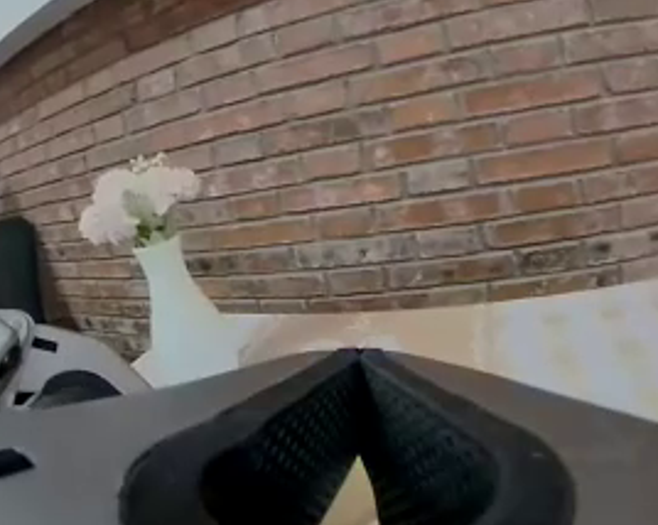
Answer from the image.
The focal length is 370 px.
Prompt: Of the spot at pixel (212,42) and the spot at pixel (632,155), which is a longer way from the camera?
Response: The spot at pixel (212,42)

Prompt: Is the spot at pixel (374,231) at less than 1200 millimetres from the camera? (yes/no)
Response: Yes

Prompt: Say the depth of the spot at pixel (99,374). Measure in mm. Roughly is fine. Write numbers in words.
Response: Two hundred three millimetres

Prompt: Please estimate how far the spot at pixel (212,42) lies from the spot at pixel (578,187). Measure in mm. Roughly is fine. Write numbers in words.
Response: Seven hundred forty-six millimetres

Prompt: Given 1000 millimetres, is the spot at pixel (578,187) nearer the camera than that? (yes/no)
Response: Yes

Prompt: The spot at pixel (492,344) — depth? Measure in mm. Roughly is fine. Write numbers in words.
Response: Four hundred thirty-four millimetres

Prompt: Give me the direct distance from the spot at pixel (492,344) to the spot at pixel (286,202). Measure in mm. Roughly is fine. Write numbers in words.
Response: Four hundred sixty-six millimetres

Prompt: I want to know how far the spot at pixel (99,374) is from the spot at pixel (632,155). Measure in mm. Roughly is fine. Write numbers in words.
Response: Seven hundred forty-two millimetres

